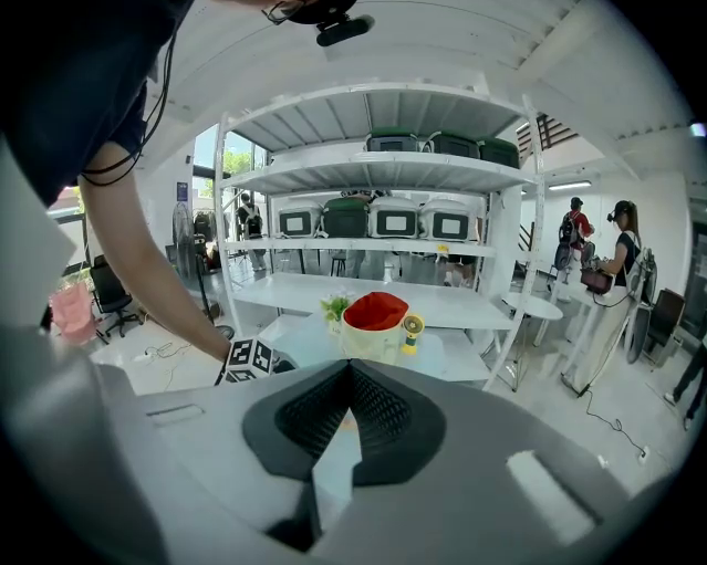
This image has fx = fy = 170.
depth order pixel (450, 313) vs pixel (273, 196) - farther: pixel (273, 196)
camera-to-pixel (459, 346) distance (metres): 1.2
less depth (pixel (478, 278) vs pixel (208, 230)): pixel (478, 278)
